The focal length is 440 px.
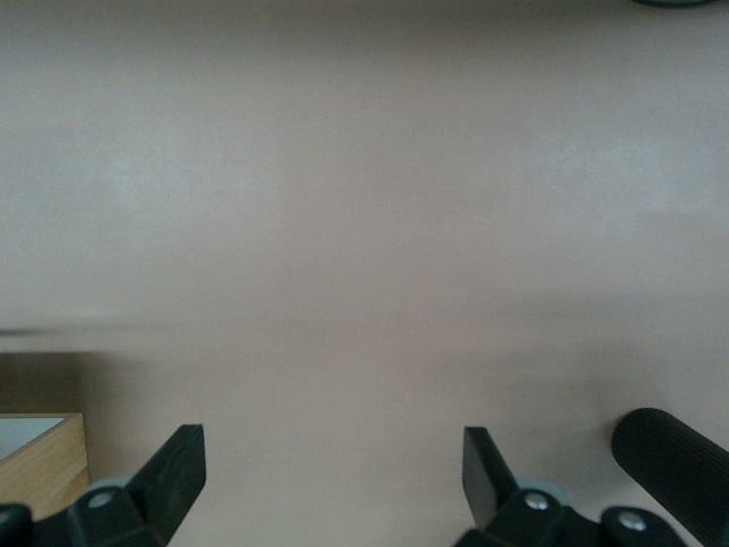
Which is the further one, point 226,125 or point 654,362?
point 654,362

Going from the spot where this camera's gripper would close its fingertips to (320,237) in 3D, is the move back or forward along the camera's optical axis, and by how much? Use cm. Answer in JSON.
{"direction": "forward", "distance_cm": 39.0}

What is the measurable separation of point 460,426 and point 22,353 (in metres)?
0.583

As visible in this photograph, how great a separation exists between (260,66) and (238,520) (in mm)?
594

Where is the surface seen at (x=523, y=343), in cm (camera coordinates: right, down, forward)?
(20.3, 8.9, 57.3)

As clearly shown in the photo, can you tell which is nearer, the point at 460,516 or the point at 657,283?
the point at 657,283

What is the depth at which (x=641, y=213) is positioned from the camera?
55.4cm

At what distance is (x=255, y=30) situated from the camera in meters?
0.524

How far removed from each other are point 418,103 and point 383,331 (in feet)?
0.940

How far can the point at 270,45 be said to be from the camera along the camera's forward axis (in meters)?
0.526

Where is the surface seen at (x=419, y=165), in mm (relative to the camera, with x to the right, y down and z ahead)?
(65, -135, 545)

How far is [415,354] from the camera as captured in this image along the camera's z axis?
0.573 meters

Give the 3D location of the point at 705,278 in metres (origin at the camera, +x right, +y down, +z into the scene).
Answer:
(0.437, 0.004, 0.564)

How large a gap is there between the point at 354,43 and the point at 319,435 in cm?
49.8

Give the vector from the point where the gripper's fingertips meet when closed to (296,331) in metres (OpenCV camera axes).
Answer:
(-0.080, 0.012, 0.404)

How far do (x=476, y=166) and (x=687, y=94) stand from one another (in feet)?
0.893

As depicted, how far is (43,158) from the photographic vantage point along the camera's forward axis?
0.540 metres

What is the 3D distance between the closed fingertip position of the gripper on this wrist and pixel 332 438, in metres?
0.452

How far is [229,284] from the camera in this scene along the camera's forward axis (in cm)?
56.0

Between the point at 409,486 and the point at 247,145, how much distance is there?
493mm

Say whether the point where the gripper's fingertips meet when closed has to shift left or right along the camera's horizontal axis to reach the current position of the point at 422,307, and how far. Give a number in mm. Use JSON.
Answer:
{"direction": "right", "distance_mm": 81}

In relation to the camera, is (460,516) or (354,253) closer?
(354,253)

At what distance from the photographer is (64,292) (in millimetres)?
559

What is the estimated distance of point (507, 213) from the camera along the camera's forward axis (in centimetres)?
55.3

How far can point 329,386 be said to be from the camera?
57.7 cm
